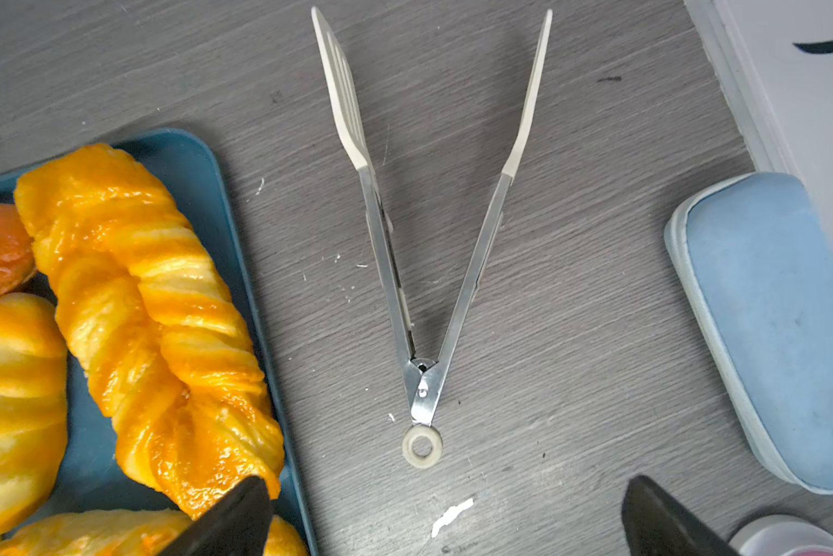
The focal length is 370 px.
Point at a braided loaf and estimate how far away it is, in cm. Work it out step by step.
Location: (152, 326)
Opposite edges: (81, 365), (230, 300)
Span in pixels = sqrt((230 - 81)^2 + (365 - 300)^2) = 163 px
Actual span ≈ 9.2 cm
Distance from the camera = focal length * actual span / span in pixels = 370 * 9.2 / 163 = 20.9 cm
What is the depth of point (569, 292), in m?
0.25
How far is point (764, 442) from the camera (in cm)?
21.9
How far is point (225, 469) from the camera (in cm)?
20.4
